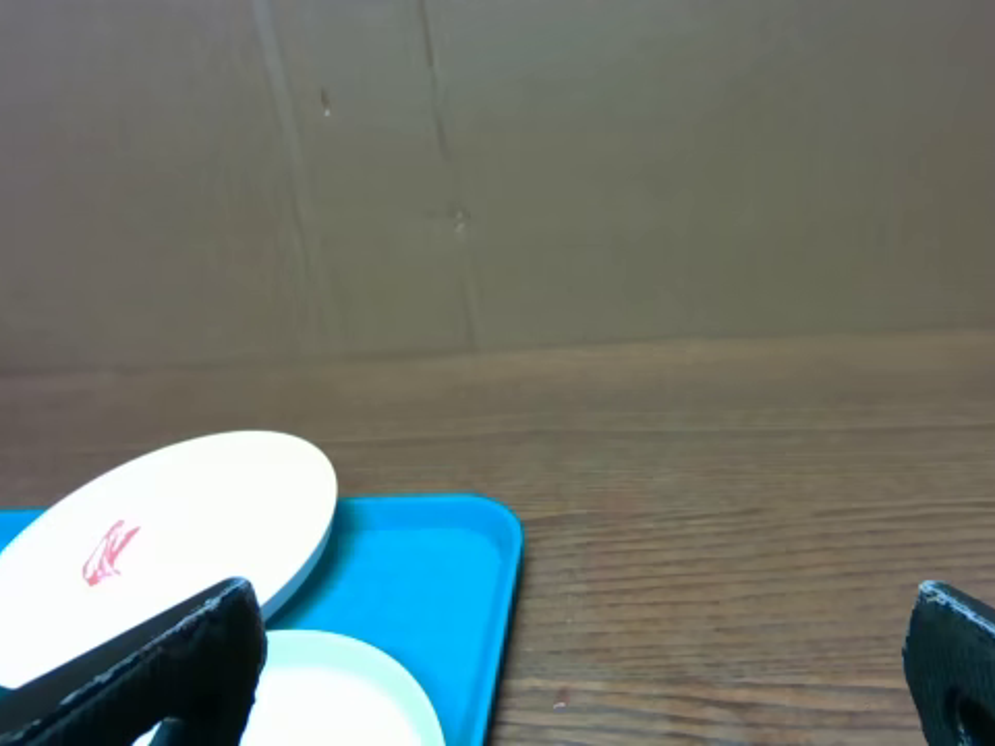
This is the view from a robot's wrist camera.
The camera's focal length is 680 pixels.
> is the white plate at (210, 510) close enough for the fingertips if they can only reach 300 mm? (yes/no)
No
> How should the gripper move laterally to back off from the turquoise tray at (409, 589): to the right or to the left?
right
